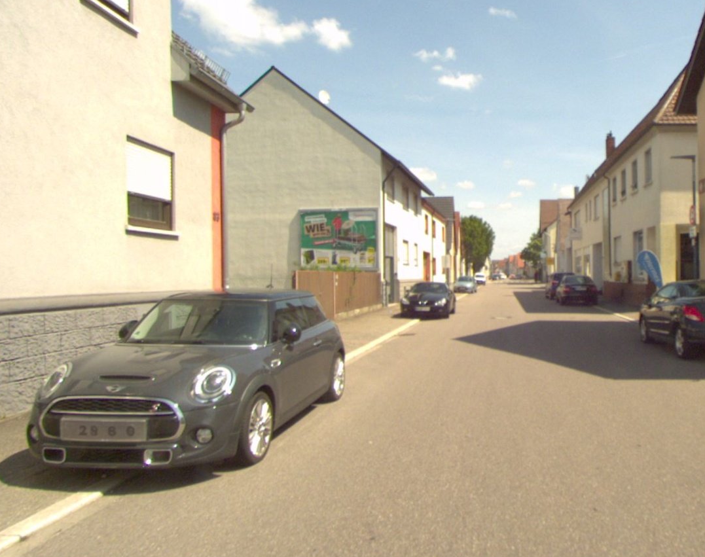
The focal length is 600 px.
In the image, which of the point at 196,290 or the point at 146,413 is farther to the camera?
the point at 196,290

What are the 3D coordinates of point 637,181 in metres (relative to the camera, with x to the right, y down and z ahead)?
(12.79, -4.33, 24.40)

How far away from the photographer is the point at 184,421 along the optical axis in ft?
16.0

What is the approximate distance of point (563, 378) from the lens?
882 centimetres

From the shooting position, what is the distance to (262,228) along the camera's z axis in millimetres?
29572

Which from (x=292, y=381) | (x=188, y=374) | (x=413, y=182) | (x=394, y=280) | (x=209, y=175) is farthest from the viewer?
(x=413, y=182)

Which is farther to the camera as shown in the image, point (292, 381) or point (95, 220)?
point (95, 220)

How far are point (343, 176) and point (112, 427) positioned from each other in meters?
24.1

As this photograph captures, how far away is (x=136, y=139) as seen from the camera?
964 centimetres

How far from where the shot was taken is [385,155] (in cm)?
2776

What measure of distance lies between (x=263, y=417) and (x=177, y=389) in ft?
2.70

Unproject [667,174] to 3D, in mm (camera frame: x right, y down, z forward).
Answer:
(11704, -3879, 20033)

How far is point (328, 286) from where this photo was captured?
63.8ft

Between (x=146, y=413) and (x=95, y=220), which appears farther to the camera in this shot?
(x=95, y=220)

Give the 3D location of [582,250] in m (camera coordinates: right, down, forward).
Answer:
(17.07, -2.07, 41.00)

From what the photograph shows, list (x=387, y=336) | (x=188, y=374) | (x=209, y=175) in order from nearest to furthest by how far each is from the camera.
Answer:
(x=188, y=374)
(x=209, y=175)
(x=387, y=336)

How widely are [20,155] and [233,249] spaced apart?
22532 mm

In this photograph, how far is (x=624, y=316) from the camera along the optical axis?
2019 cm

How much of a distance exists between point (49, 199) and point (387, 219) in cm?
2128

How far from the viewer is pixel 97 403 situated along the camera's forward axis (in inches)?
195

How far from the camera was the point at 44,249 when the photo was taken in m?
7.97

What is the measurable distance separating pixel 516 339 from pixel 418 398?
7.29 metres

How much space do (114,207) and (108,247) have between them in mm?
564
